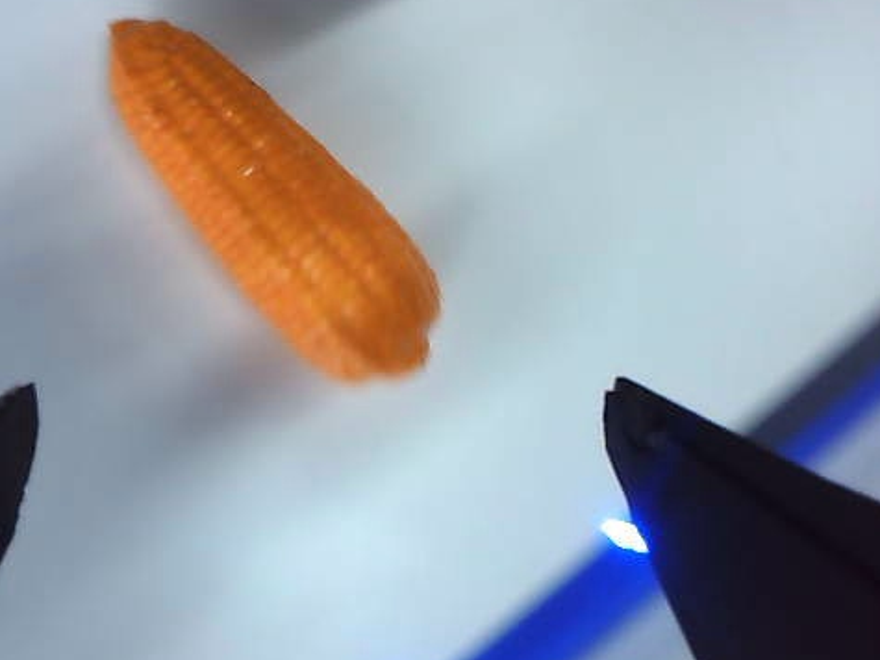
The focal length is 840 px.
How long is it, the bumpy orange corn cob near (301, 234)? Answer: 13.5cm.
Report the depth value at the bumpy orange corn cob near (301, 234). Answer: 22.0cm.
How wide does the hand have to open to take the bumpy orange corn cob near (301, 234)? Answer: 4.2cm.
